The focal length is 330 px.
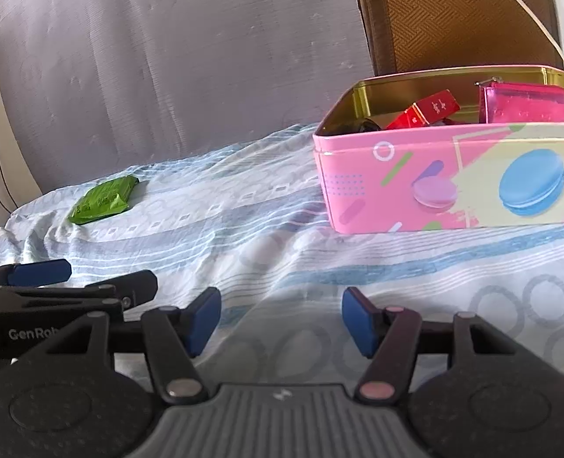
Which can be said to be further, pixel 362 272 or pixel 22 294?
pixel 362 272

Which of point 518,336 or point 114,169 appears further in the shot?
point 114,169

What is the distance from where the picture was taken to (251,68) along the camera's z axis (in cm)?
44.1

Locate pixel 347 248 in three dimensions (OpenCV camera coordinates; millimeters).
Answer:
(40, 12, 195)

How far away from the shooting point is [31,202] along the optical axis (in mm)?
547

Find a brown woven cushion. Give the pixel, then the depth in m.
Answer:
(459, 13), 0.334 m

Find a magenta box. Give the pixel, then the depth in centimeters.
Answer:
(526, 105), 20.7 centimeters

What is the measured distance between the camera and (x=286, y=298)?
16.3cm

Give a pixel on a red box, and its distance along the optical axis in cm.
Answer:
[428, 109], 22.9 cm

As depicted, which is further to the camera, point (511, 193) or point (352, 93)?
point (352, 93)

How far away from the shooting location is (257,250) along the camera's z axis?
0.212 meters

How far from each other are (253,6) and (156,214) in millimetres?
323

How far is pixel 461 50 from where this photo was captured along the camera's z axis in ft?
1.196

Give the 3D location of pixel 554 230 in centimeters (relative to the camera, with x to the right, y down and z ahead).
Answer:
(16.6, 0.3, 14.7)

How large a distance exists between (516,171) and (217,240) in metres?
0.208

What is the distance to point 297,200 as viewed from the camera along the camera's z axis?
0.867 feet

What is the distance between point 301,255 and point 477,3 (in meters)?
0.447

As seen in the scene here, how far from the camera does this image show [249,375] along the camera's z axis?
13.2 cm

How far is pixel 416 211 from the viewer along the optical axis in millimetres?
187

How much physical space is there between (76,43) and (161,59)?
7.25 inches
